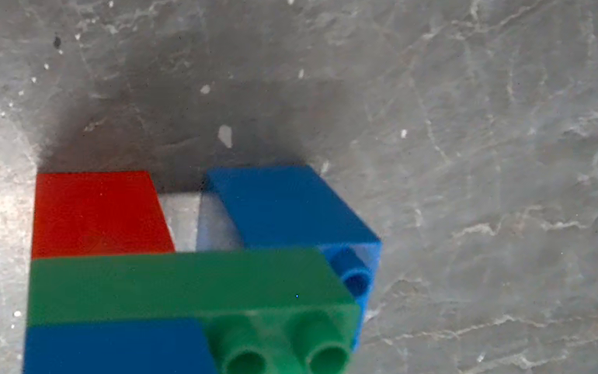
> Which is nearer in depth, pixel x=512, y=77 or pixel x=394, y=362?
Pixel x=512, y=77.
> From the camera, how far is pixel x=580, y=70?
18.8 centimetres.
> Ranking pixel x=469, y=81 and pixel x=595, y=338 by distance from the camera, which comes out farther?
Pixel x=595, y=338.
